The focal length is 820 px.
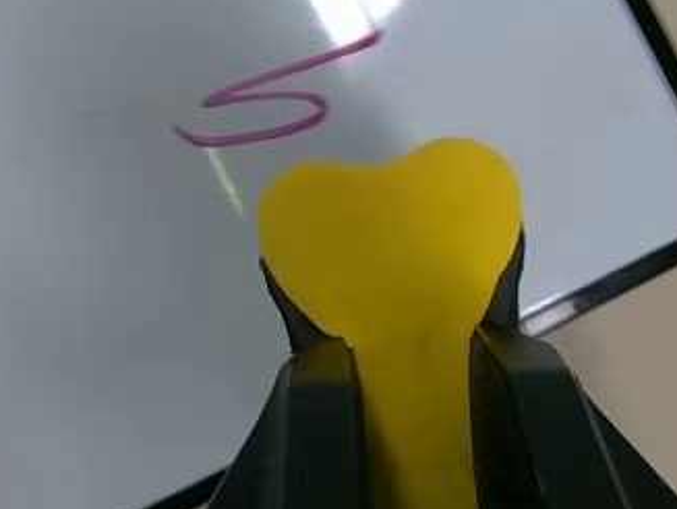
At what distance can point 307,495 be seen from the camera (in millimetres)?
67

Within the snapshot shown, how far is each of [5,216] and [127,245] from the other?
0.028 m

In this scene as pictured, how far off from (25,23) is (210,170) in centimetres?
5.2

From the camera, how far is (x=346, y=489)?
6.7cm

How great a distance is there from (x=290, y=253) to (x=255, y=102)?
88 mm

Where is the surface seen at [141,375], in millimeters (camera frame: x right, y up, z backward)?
(-44, -27, -182)

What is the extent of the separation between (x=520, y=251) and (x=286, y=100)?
8.9cm

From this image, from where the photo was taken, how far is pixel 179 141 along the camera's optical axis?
0.180 metres

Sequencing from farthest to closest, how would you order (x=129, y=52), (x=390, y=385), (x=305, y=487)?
(x=129, y=52), (x=390, y=385), (x=305, y=487)

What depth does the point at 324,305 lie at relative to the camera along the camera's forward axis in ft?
0.320

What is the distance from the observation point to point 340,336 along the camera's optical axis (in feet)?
0.317

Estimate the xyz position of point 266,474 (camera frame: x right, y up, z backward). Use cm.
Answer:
(-0.6, -1.9, -7.0)

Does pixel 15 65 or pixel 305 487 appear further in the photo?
pixel 15 65

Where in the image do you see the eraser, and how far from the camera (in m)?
(394,236), 0.099 m

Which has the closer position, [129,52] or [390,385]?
[390,385]

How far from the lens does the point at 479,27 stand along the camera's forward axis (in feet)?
0.591

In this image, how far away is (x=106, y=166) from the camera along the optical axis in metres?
0.181

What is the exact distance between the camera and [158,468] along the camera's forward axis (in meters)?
0.183
